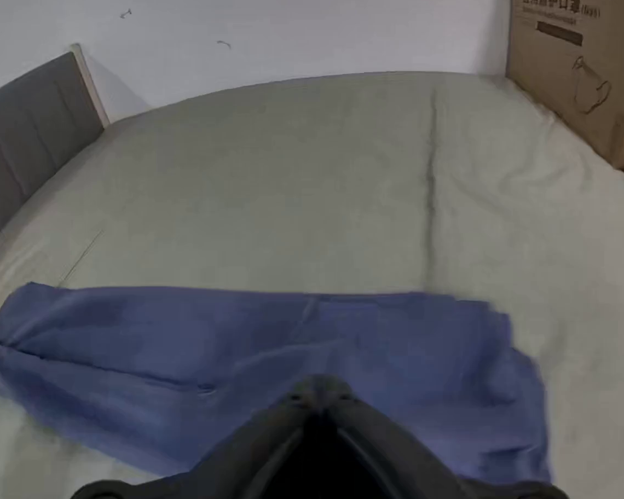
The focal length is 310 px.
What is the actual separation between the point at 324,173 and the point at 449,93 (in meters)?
0.477

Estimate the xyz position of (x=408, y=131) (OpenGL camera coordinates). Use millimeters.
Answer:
(174, 216, -522)

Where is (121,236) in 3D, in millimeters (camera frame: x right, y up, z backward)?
(-292, 21, -420)

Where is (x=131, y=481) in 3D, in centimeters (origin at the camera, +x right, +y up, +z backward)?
(-15.0, -19.0, -18.0)

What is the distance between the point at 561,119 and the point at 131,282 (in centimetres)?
91.9

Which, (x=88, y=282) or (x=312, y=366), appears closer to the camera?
(x=312, y=366)

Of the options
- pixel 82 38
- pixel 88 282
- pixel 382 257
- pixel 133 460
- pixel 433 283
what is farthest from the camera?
pixel 82 38

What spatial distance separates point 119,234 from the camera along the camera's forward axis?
1.389 feet

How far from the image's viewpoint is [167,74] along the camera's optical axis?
36.26 inches

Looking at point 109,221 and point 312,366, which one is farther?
point 109,221

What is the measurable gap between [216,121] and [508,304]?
0.723m

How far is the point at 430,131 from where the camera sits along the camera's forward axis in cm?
51.3

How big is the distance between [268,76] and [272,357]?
3.152 feet

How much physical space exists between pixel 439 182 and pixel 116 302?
0.435m

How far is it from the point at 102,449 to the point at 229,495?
261 mm

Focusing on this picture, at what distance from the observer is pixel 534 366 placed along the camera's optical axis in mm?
204

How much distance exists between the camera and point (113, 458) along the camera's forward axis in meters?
0.194

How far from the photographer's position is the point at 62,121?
0.793 m

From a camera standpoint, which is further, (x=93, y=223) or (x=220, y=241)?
(x=93, y=223)

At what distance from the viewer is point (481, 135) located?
48.7cm

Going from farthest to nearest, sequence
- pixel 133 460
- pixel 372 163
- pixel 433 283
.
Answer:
pixel 372 163
pixel 433 283
pixel 133 460

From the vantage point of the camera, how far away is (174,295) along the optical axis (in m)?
0.305

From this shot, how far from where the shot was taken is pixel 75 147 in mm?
867
